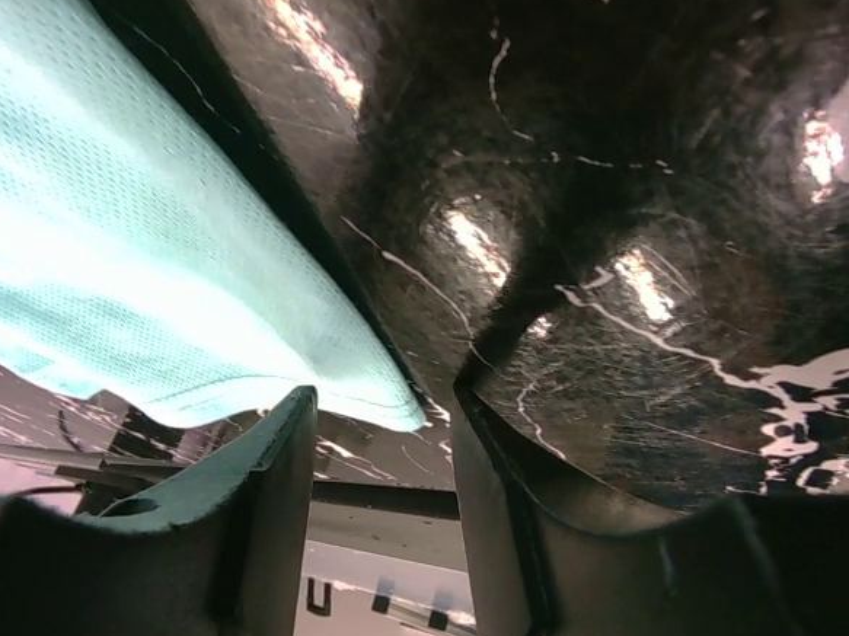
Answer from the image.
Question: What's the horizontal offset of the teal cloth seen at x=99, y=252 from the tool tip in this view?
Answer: Left 2.4 in

